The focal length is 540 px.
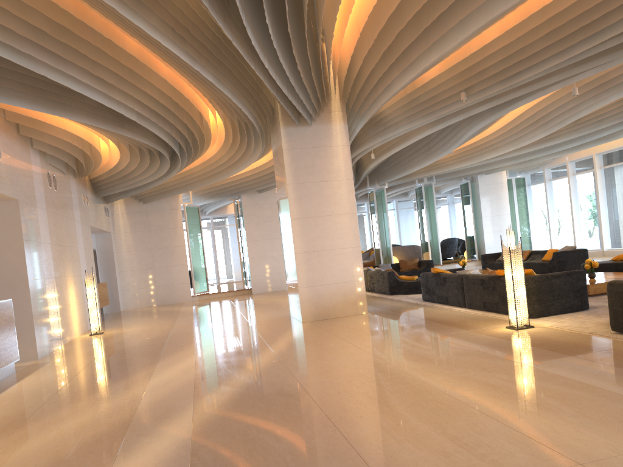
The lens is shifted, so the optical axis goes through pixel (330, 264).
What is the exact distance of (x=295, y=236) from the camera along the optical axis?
9.69 meters

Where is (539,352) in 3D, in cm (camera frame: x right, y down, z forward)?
(208, 88, 537)

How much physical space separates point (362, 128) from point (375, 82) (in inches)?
160

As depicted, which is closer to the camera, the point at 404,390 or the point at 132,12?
the point at 404,390

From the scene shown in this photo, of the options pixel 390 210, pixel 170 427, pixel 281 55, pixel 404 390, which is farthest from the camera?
pixel 390 210

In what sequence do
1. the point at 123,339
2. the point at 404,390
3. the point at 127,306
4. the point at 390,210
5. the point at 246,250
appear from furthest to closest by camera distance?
the point at 390,210 > the point at 246,250 > the point at 127,306 > the point at 123,339 > the point at 404,390

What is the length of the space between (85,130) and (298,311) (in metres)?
5.53

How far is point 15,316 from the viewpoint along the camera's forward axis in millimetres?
8656

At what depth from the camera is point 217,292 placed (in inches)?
757

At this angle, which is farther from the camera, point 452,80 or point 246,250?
point 246,250

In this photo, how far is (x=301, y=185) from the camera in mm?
9711

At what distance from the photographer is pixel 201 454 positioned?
355 centimetres

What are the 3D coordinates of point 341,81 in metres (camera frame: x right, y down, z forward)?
(0.18, -3.11, 9.15)

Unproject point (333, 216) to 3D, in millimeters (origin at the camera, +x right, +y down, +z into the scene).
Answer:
(53, -874, 9852)

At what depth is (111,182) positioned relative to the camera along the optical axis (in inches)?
583

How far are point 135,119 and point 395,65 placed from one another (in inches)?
155

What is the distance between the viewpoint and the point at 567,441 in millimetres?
3101

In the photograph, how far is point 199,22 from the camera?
5.92 metres

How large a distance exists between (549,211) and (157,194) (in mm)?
14568

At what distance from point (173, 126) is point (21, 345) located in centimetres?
448

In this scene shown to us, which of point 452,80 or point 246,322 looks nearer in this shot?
point 452,80

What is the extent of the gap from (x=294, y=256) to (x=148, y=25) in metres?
5.17

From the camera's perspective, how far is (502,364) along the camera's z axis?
5.06m
